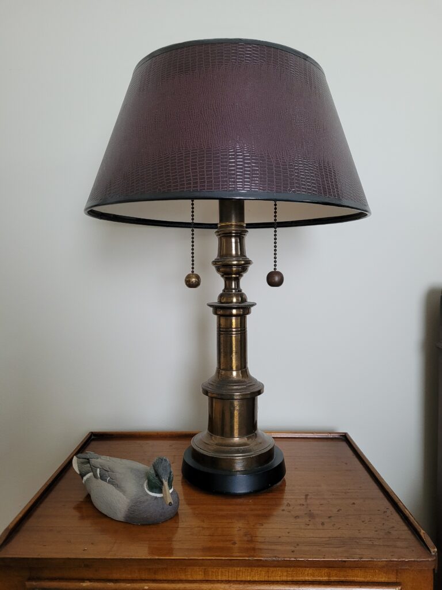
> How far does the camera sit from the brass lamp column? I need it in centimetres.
99.9cm.
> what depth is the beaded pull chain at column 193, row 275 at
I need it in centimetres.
103.2cm.
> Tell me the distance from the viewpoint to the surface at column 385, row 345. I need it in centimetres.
128.9cm.
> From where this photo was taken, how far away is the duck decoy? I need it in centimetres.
91.5cm.
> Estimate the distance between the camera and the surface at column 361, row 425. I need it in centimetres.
130.3cm.
